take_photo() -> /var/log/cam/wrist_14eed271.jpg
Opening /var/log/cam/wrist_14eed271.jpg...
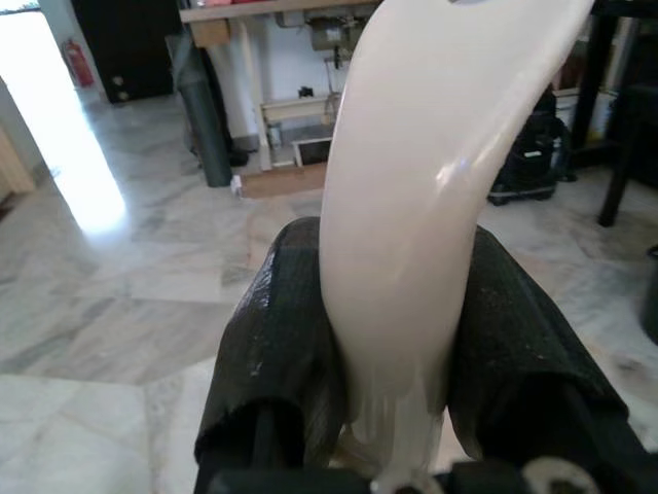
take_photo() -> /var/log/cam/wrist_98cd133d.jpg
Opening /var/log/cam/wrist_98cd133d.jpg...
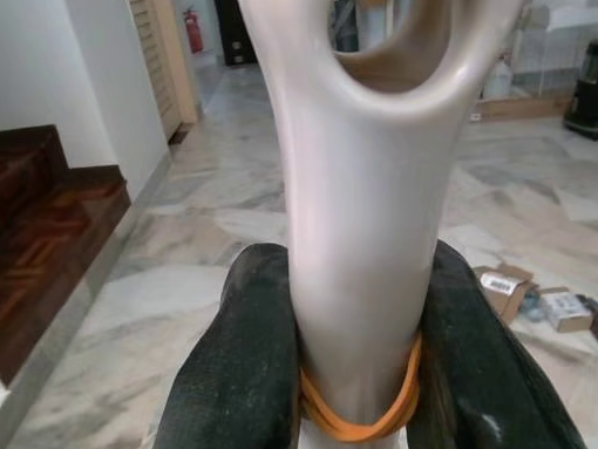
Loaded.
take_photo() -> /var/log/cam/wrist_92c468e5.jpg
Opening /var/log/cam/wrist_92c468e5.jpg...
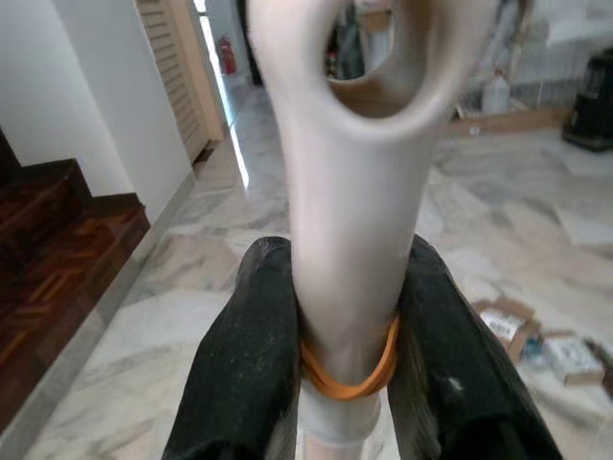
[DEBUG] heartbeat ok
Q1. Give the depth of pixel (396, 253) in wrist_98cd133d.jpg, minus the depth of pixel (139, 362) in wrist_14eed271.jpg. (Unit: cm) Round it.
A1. -99

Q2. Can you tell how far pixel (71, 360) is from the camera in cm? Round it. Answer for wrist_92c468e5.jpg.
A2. 106

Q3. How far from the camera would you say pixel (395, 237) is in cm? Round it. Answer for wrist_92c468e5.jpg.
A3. 6

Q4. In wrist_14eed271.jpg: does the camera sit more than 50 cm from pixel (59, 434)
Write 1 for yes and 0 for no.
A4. 1

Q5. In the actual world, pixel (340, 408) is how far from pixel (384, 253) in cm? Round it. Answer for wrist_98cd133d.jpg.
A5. 3

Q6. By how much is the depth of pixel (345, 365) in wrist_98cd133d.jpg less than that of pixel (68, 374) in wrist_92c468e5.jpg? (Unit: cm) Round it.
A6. 98

